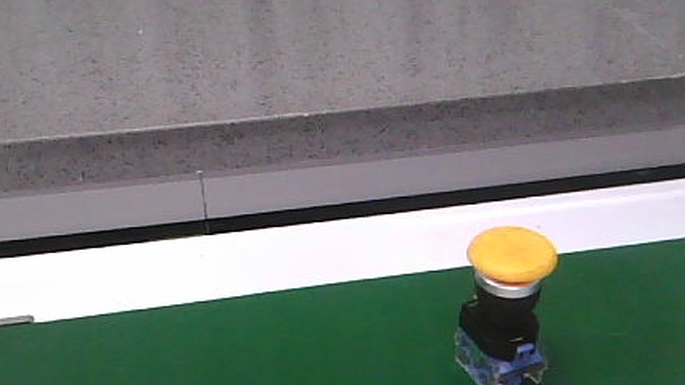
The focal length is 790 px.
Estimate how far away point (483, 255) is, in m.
0.34
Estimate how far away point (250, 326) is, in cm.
42.5
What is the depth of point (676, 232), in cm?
59.5
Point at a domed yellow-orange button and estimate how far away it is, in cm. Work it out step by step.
Position in the image: (508, 255)
Edges: (468, 254), (557, 254)
Span in the image = 557 - 468 = 89 px
True span: about 3.6 cm
Distance from the camera = focal length * true span / span in the image = 790 * 3.6 / 89 = 32.0 cm
